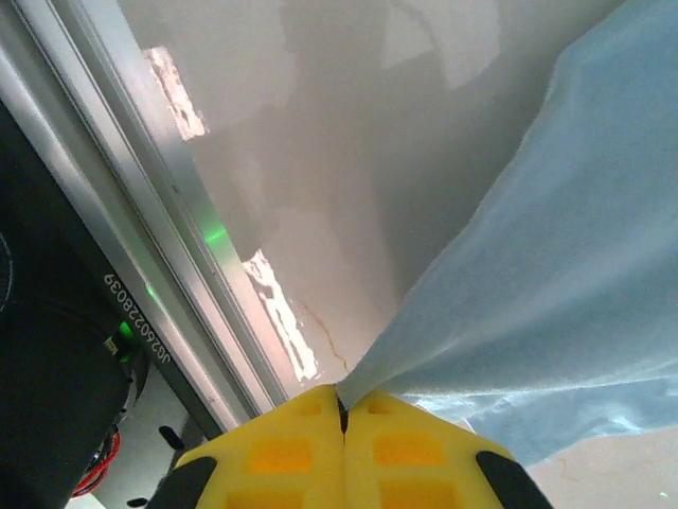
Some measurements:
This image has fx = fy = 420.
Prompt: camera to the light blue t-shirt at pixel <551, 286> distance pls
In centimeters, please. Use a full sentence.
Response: By my estimate, the light blue t-shirt at pixel <551, 286> is 13.2 centimetres from the camera.

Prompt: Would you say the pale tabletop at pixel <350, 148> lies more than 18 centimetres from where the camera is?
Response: No

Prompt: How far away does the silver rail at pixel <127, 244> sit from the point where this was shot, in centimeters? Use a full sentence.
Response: The silver rail at pixel <127, 244> is at a depth of 15.3 centimetres.

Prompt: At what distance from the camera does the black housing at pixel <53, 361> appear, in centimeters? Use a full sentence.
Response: In camera coordinates, the black housing at pixel <53, 361> has a depth of 12.6 centimetres.

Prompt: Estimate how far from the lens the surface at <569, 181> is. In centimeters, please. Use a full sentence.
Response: The surface at <569, 181> lies at roughly 12.5 centimetres from the camera.

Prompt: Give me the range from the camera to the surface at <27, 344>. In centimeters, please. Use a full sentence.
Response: The distance between the lens and the surface at <27, 344> is 12.4 centimetres.

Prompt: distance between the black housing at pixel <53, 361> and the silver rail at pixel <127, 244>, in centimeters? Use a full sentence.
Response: The distance separating the black housing at pixel <53, 361> and the silver rail at pixel <127, 244> is roughly 4.6 centimetres.

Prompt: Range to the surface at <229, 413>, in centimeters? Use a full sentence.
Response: The depth of the surface at <229, 413> is 19.1 centimetres.

